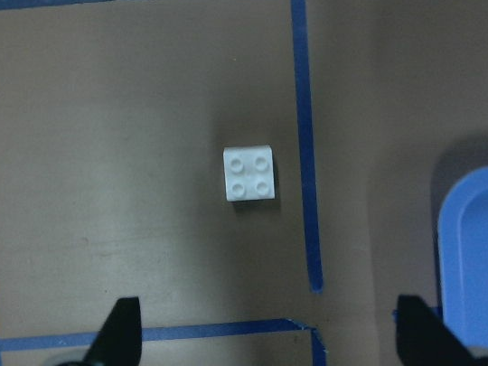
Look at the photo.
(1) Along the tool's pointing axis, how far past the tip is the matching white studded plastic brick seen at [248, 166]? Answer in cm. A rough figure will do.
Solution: 12 cm.
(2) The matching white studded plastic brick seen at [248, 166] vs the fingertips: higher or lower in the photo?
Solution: Higher.
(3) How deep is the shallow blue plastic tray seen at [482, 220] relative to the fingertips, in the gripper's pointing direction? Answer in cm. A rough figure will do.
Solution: 14 cm.
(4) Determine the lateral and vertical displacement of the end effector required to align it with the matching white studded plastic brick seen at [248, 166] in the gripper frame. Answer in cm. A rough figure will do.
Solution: Left 1 cm; up 3 cm.
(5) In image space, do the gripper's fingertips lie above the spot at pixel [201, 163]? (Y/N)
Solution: N.
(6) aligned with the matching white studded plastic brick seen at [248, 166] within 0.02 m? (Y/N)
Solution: N.
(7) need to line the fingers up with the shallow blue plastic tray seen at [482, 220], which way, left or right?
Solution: Right.
